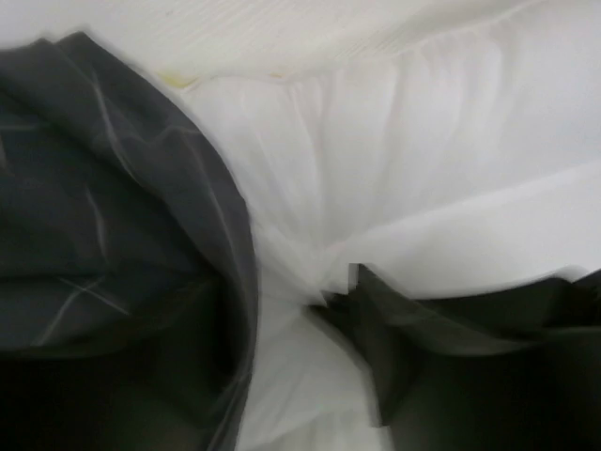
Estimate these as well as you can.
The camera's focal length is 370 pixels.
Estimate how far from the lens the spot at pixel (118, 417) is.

The spot at pixel (118, 417) sits about 65 mm away.

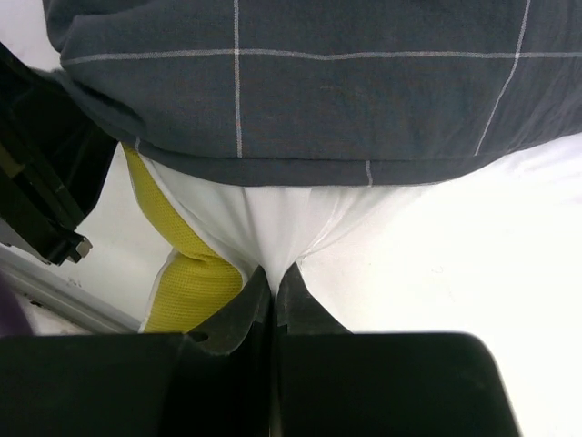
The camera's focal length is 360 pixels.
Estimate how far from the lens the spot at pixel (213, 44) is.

The spot at pixel (213, 44) sits about 155 mm away.

